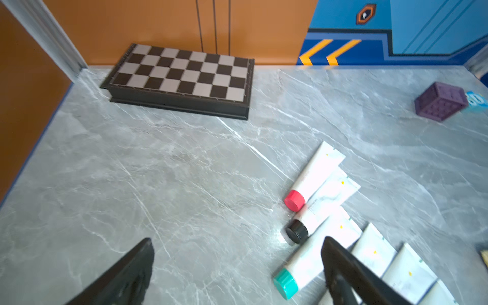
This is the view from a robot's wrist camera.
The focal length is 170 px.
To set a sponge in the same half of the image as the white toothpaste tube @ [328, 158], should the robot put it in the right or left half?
right

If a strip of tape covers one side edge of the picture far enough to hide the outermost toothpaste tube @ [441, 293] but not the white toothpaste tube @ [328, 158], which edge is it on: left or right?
right

